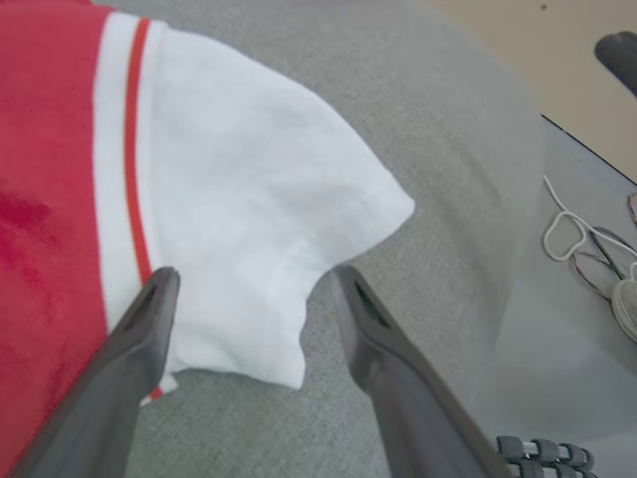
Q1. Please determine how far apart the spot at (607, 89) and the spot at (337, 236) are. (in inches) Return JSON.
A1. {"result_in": 50.0}

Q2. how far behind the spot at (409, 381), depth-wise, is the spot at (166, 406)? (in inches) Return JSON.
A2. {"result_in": 1.6}

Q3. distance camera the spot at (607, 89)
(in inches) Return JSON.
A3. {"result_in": 43.1}

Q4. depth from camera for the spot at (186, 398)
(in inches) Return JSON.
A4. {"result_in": 4.7}

